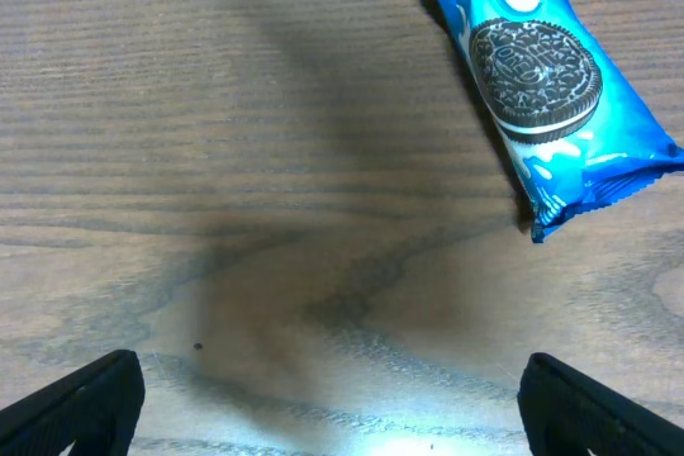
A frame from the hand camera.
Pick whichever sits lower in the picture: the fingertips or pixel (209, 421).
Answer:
pixel (209, 421)
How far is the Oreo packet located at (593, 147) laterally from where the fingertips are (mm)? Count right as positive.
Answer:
+84
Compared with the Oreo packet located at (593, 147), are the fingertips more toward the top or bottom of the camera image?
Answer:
bottom
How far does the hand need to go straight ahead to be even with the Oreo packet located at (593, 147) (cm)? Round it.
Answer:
6
